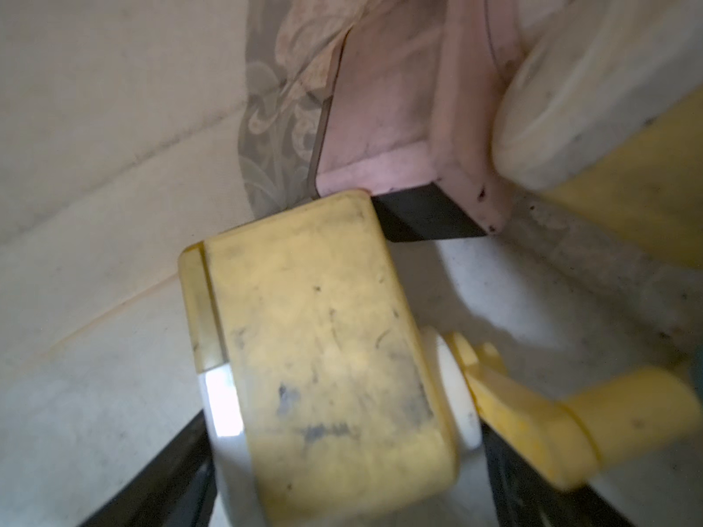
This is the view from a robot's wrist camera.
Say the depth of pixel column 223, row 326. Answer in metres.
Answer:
approximately 0.082 metres
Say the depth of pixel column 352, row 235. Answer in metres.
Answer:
approximately 0.084 metres
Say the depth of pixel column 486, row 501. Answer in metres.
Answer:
approximately 0.099 metres
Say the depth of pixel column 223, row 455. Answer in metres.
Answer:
approximately 0.076 metres
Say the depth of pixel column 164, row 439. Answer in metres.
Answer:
approximately 0.128 metres
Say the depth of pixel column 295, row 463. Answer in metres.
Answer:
approximately 0.075 metres
